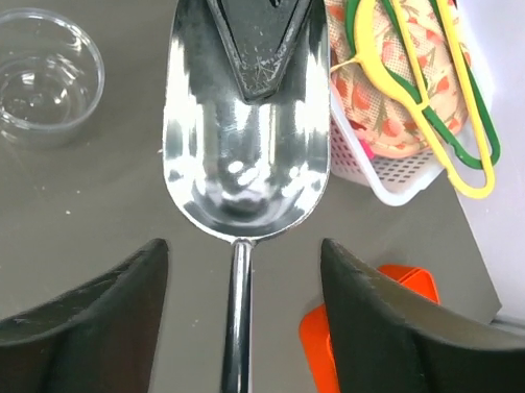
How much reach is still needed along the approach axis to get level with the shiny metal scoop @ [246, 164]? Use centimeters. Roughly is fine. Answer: 2 centimeters ahead.
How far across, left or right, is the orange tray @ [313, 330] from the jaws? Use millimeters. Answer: Maybe 73 millimeters to the right.
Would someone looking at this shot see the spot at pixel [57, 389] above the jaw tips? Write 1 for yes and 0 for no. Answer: 0.
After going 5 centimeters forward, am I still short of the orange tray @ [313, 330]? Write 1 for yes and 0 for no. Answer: 1
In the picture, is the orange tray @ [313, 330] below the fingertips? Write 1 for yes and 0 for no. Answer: 1.
